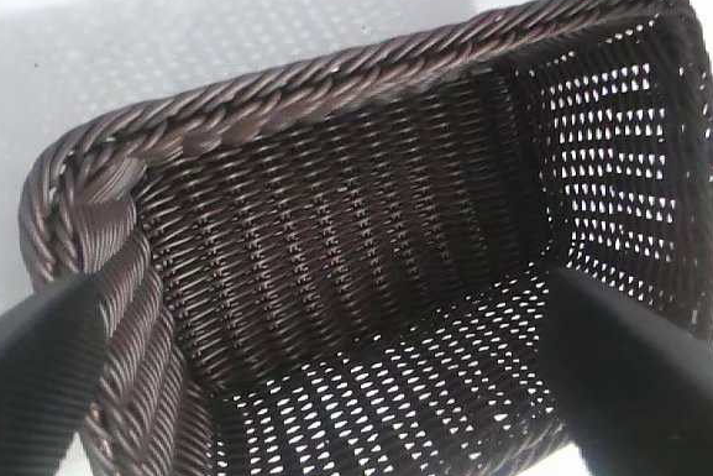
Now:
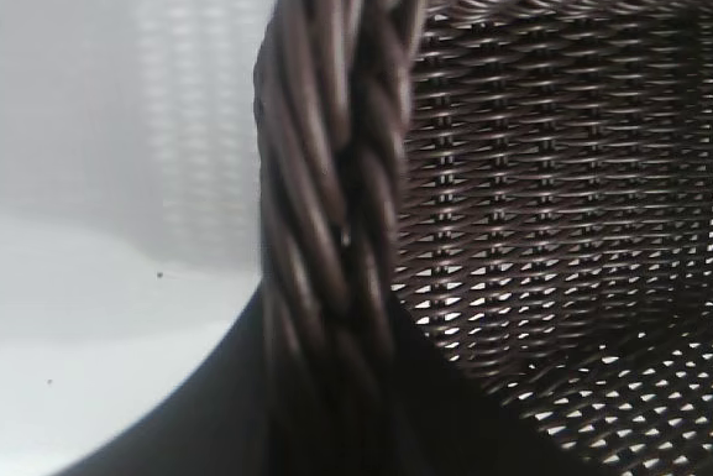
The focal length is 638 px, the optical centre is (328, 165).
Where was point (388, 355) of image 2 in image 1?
on the gripper
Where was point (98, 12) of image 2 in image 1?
[148, 73]
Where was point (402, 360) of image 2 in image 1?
on the gripper
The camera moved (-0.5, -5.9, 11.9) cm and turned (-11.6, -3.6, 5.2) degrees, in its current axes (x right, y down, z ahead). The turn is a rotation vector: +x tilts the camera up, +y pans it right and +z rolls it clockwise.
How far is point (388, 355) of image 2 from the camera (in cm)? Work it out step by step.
Match in image 1: it moves with the camera, so can't triangulate
Depth by eye ~ 8.8 cm
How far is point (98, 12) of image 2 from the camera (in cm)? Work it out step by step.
Match in image 1: (148, 73)
Lens distortion: small
Without the rotation = (148, 73) rotated by (11.6, 3.6, -5.2) degrees = (169, -46)
Disparity in x = 169 - 98 = 71 px
Pixels from centre = 169 - 328 = -159 px
Depth = (focal length * move right - pixels from centre * move ahead) / disparity = (638 * (-0.5) - (-159) * 11.9) / 71 = (-319 - (-1892.1)) / 71 = 1573.1 / 71 = 22.2 cm
